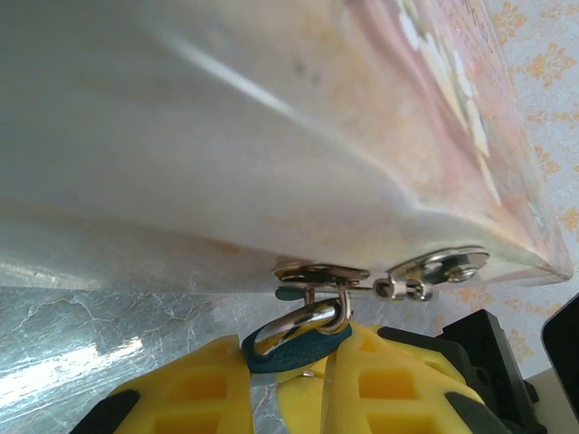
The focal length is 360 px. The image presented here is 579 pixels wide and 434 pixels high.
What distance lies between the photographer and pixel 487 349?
152 millimetres

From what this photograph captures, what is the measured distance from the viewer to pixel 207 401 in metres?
0.060

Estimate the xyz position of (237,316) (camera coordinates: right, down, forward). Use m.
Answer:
(-0.030, 0.062, 0.222)

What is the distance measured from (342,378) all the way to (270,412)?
0.723 ft

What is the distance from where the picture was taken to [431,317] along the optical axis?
540 millimetres

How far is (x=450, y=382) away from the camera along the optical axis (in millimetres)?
66

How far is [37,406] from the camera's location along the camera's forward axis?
142 mm

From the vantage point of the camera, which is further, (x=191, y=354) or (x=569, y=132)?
(x=569, y=132)

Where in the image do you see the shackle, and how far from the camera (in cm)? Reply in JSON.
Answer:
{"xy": [298, 321], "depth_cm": 7.4}

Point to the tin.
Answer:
(226, 136)

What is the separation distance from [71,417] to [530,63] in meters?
0.656

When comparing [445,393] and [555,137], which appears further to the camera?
[555,137]

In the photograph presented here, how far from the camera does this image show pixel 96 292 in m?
0.154

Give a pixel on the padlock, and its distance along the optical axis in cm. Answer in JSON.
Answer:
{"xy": [291, 352], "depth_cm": 7.6}

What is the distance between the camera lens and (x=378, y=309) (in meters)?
0.384

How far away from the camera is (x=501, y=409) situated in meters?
0.136

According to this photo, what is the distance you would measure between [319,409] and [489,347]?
8.6 centimetres

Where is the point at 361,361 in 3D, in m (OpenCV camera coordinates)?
(0.016, 0.030, 0.074)

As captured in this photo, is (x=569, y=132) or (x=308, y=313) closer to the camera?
(x=308, y=313)

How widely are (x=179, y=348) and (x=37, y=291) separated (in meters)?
0.079
